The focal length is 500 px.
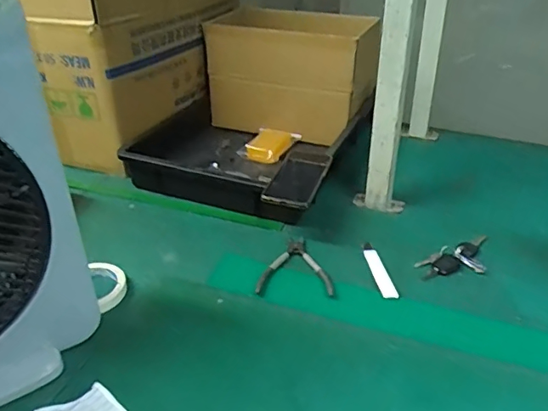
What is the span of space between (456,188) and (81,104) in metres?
0.71

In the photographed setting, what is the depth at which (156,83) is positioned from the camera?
3.200ft

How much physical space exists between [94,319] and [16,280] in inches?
4.67

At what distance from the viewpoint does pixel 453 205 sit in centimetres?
90.5

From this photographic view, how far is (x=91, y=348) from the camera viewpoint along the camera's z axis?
60.5cm

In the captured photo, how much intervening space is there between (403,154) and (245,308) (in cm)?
56.0

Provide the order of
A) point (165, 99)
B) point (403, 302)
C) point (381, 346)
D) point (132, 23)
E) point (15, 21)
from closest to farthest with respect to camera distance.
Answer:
1. point (15, 21)
2. point (381, 346)
3. point (403, 302)
4. point (132, 23)
5. point (165, 99)

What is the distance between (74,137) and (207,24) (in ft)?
1.23

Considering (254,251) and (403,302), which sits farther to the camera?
(254,251)

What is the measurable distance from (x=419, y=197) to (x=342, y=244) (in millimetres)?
210

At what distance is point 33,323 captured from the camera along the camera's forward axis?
0.56 m

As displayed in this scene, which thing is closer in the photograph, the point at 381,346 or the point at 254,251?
the point at 381,346

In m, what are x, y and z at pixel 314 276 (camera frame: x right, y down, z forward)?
(0.058, 0.102, 0.720)

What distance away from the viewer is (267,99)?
1130mm

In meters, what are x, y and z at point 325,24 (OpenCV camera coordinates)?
(0.139, -0.488, 1.352)

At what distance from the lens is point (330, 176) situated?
981 mm

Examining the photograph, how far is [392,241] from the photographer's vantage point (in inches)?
31.87

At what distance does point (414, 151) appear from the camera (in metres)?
1.06

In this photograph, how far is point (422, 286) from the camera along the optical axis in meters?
0.70

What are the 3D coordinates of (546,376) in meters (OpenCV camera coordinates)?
(0.312, 0.196, 0.572)

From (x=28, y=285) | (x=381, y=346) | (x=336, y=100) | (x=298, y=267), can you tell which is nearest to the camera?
(x=28, y=285)

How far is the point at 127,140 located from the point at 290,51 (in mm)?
540

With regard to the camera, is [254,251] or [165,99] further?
[165,99]
